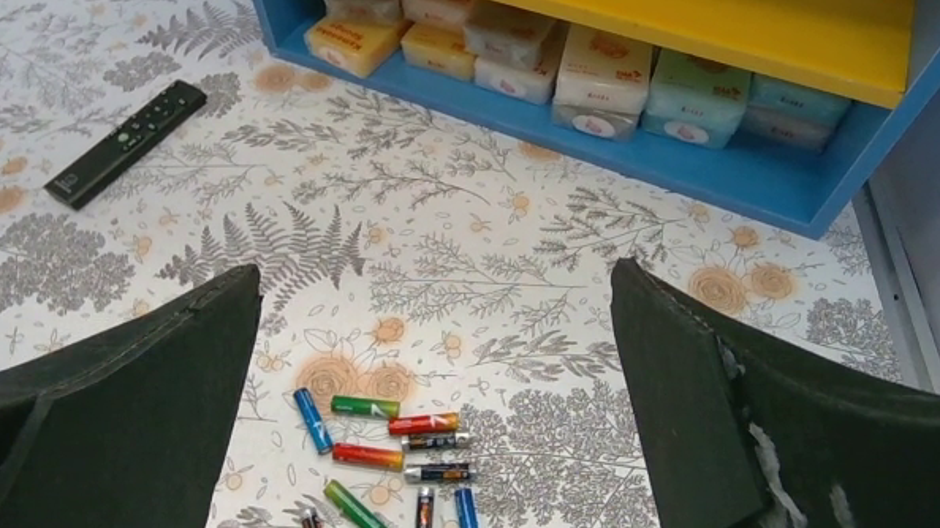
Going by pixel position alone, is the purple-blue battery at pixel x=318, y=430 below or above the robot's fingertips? Below.
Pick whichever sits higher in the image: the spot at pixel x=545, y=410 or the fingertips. The fingertips.
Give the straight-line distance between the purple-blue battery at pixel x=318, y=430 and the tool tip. 27.3 cm.
